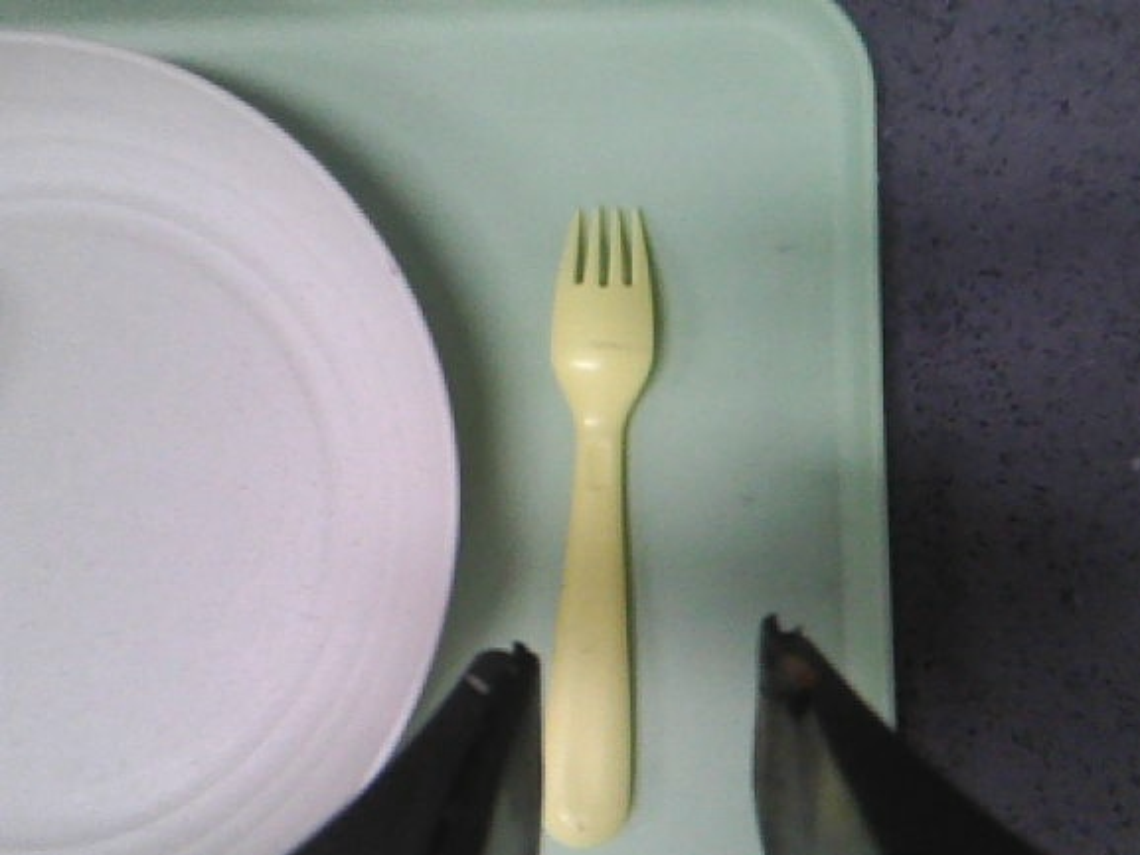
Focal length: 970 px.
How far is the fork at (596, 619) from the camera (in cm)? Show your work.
Physical span ≈ 15.6 cm
Edges: (592, 844), (605, 210)
Span in pixels = sqrt((605 - 592)^2 + (844 - 210)^2) = 634 px
Depth = focal length * physical span / span in pixels = 970 * 15.6 / 634 = 23.9 cm
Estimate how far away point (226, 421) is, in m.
0.244
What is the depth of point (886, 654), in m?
0.230
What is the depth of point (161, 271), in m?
0.246
